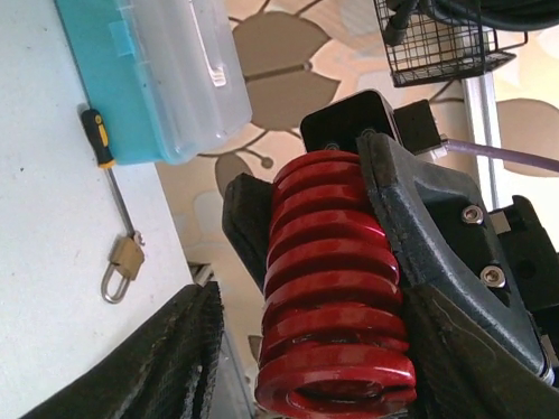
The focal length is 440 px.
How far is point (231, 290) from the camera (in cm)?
67.5
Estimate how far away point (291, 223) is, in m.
0.093
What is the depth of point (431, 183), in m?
0.111
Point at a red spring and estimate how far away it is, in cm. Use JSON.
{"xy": [333, 360], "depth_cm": 7.0}
